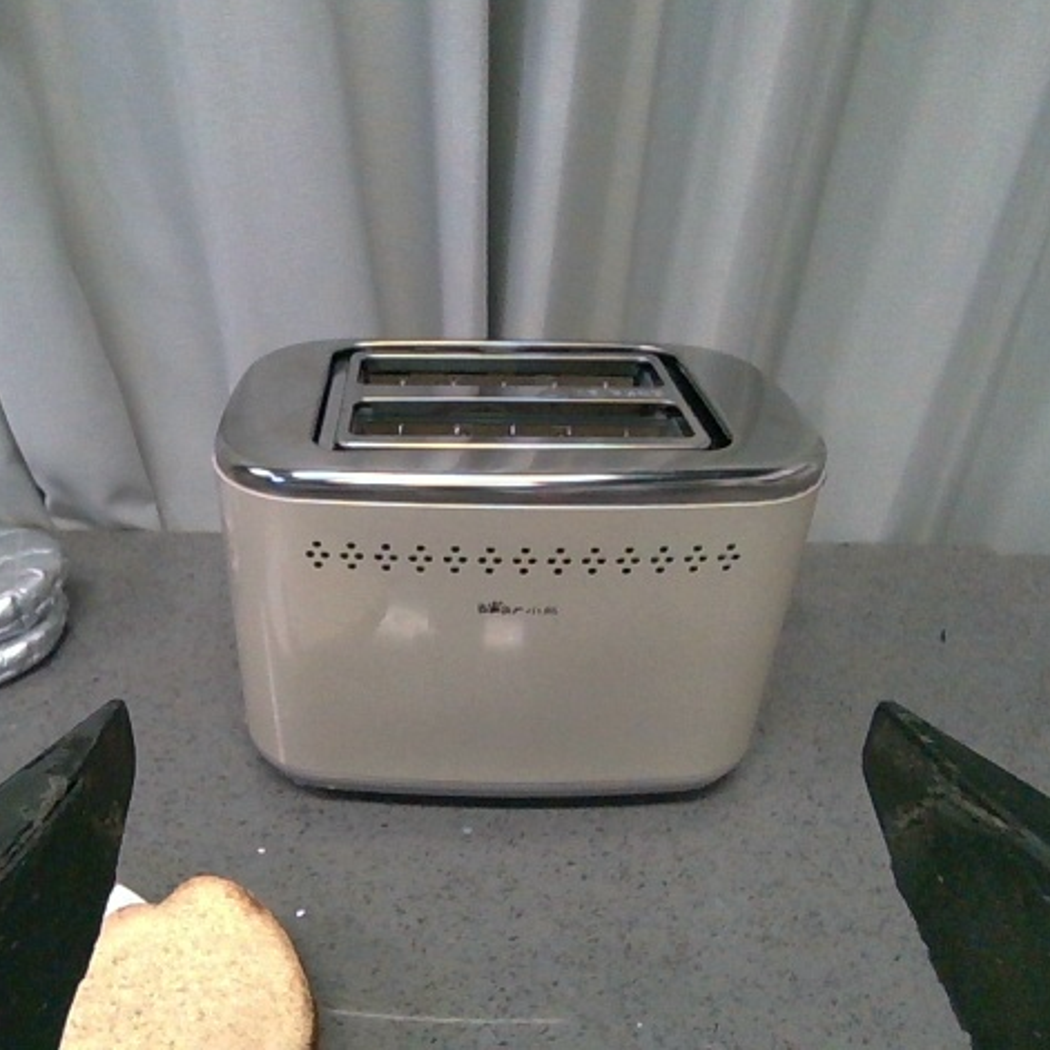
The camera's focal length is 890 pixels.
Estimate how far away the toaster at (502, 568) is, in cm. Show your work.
Physical span ≈ 22.9 cm
Edges: (230, 568), (794, 568)
Span in the image = 794 − 230 = 564 px
Depth = focal length × physical span / span in the image = 890 × 22.9 / 564 = 36.1 cm
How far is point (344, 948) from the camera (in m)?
0.362
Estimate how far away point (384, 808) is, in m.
0.424
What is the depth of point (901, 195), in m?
0.528
